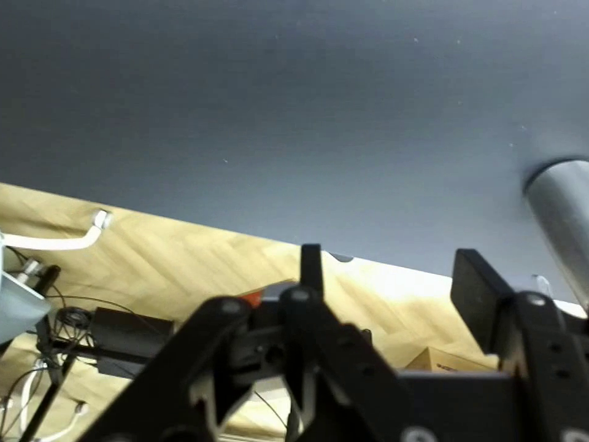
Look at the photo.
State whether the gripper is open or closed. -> open
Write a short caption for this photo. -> A black robot gripper near the edge of a dark tabletop, with a wooden floor and cables below.
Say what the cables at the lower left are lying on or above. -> the wooden floor
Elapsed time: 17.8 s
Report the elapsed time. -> 17.8 s
Along the viewing direction, how far away is the wooden floor near (x=177, y=258)? Answer in a sentence. -> Looking through the camera, the wooden floor near (x=177, y=258) is about 71 in away.
